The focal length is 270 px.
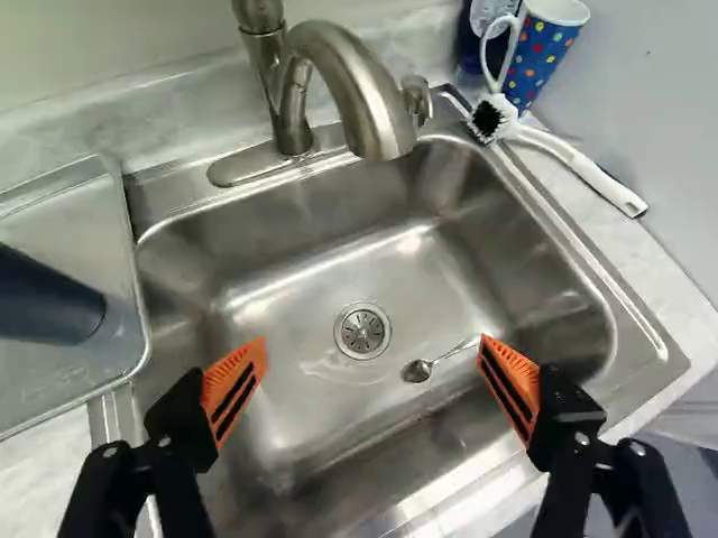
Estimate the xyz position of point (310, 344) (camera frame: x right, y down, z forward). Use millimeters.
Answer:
(-108, 118, 489)

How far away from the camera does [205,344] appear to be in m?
0.427

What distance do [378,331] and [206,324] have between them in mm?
297

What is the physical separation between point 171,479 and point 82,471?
0.115 feet

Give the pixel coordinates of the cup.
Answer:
(45,299)

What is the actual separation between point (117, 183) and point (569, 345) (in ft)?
2.100

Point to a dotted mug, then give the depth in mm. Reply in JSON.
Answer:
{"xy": [542, 52], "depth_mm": 351}

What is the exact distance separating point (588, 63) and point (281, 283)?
0.595 metres

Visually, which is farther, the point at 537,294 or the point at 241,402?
the point at 537,294

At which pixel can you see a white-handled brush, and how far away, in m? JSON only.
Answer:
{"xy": [578, 168], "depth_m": 0.404}

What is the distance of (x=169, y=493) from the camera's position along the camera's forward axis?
0.086 m

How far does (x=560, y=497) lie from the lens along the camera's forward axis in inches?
3.31

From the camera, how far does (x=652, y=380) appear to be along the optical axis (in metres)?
0.296

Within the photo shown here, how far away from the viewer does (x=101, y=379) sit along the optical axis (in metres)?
0.265

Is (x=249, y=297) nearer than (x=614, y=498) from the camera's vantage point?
No

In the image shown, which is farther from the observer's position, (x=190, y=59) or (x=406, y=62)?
(x=406, y=62)

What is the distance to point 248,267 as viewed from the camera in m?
0.492

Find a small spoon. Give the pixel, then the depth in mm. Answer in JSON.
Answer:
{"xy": [417, 371], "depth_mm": 474}

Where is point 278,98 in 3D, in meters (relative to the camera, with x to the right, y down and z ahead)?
(-0.102, -0.205, 0.299)

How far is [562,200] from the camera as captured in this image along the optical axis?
0.394 meters

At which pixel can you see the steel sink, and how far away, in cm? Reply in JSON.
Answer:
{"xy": [282, 421], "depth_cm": 43.4}

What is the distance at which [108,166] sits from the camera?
1.165 ft
